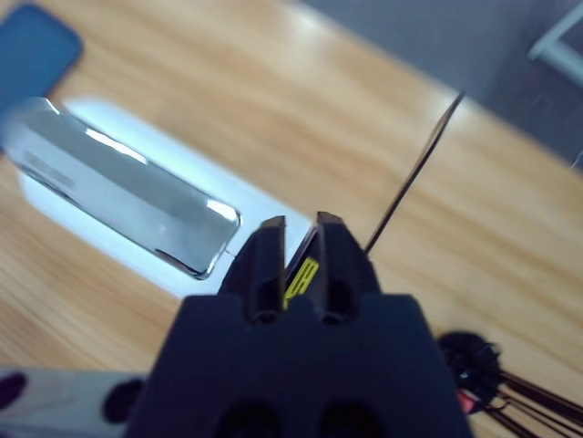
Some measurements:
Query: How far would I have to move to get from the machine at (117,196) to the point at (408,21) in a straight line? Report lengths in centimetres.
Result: 164.0 centimetres
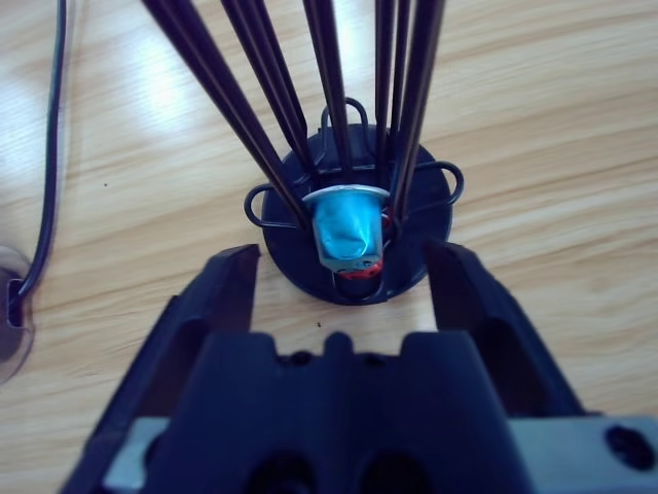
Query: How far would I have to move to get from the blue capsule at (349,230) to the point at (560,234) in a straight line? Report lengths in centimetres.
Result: 13.5 centimetres
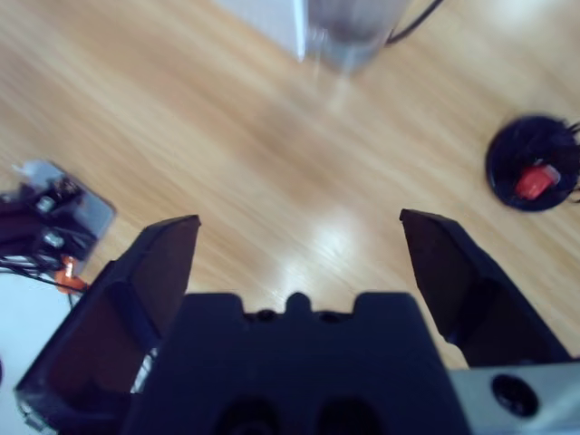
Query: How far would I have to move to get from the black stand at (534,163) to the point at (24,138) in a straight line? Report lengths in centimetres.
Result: 59.9 centimetres
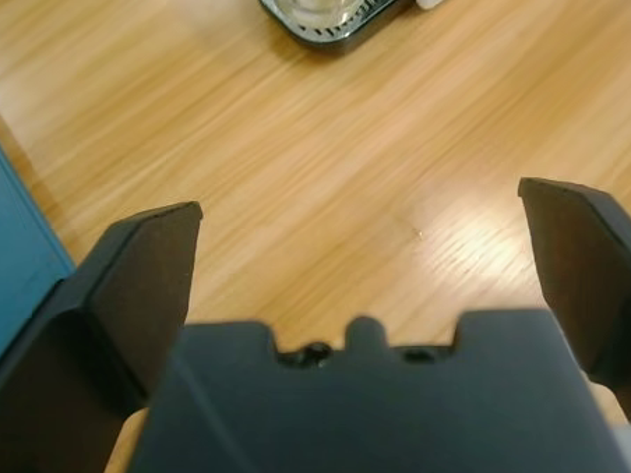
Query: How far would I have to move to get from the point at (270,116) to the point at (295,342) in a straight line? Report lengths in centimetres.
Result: 15.5 centimetres
